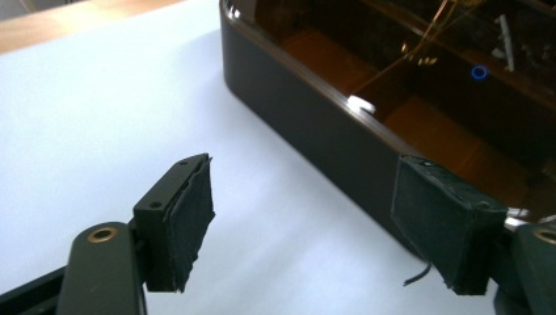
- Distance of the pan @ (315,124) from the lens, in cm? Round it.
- The pan @ (315,124) sits about 18 cm away.
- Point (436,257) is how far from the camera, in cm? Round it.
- Its depth is about 8 cm.
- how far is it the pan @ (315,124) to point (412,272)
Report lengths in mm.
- Estimated: 107 mm.
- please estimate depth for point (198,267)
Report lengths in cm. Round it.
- I'd say 16 cm.
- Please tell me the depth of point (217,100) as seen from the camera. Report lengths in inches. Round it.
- Around 9 in.
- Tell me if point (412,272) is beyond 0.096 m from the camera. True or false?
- true
